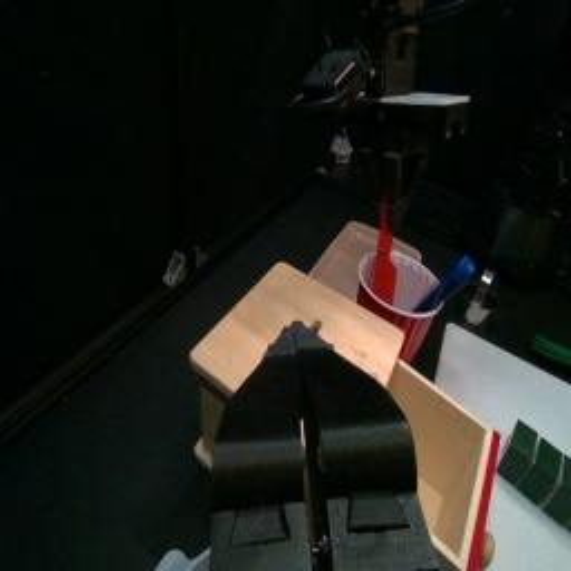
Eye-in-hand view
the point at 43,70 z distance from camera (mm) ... 289
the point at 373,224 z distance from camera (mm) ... 691
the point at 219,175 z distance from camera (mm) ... 500
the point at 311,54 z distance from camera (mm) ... 608
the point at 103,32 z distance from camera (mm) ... 317
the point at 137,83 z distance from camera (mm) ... 360
